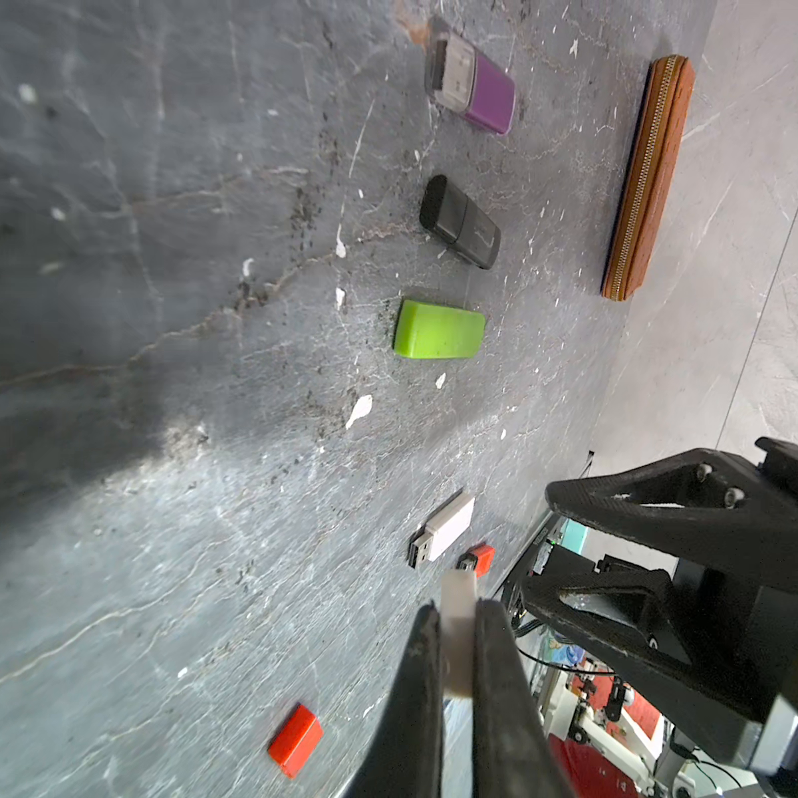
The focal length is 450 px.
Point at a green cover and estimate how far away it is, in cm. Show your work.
Position in the image: (437, 330)
Edges: (435, 358), (444, 306)
Size in pixels = sqrt((444 - 435)**2 + (358 - 306)**2) = 53 px
True size ~ 1.8 cm
Depth = focal length * true size / size in pixels = 450 * 1.8 / 53 = 15.3 cm
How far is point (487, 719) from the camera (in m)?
0.067
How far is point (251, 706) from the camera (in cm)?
14.0
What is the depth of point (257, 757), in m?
0.150
